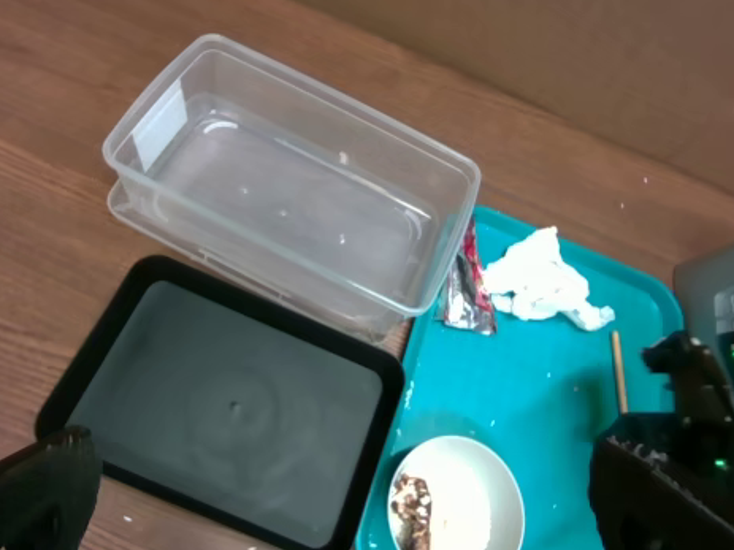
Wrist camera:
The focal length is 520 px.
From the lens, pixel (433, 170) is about 21.1 in away.
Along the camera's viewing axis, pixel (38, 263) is 18.6 in out.
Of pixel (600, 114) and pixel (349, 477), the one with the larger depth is pixel (600, 114).
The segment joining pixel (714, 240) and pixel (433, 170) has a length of 17.1 in.
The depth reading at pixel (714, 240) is 27.6 in.
